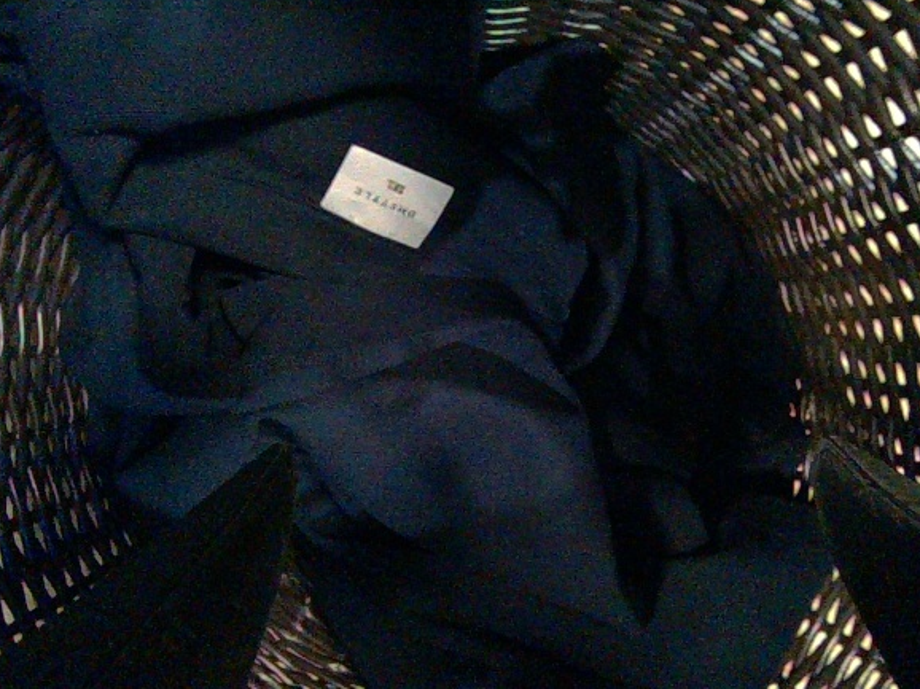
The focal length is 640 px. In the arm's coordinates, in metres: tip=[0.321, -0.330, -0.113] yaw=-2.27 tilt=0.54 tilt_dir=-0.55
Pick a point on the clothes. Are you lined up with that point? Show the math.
Clothes: at (451, 404)
Where the gripper would land: (536, 386)
Gap right in the picture ≈ -0.027 m
Gap up in the picture ≈ -0.005 m
Picture right, in the arm's axes = (cos(yaw), sin(yaw)) = (cos(-2.27), sin(-2.27)) = (-0.644, -0.765)
Picture up, in the arm's axes = (-sin(yaw), cos(yaw)) = (0.765, -0.644)
Move = gap right · picture right + gap up · picture up = -0.027 · (-0.644, -0.765) + (-0.005) · (0.765, -0.644) = (0.014, 0.024) m
Target = tip + move = (0.321, -0.330) + (0.014, 0.024) = (0.335, -0.306) m
Length of the move = √(0.014² + 0.024²) = 0.028 m
Lined up (within 0.02 m)? 0.028 ≥ 0.02, so no
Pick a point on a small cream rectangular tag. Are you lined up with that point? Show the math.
Small cream rectangular tag: at (387, 194)
Where the gripper would land: (536, 386)
Gap right in the picture ≈ -0.049 m
Gap up in the picture ≈ 0.063 m
Picture right, in the arm's axes = (cos(yaw), sin(yaw)) = (cos(-2.27), sin(-2.27)) = (-0.644, -0.765)
Picture up, in the arm's axes = (-sin(yaw), cos(yaw)) = (0.765, -0.644)
Move = gap right · picture right + gap up · picture up = -0.049 · (-0.644, -0.765) + 0.063 · (0.765, -0.644) = (0.080, -0.003) m
Target = tip + move = (0.321, -0.330) + (0.080, -0.003) = (0.401, -0.333) m
Length of the move = √(0.080² + (-0.003)²) = 0.080 m
Lined up (within 0.02 m)? 0.080 ≥ 0.02, so no
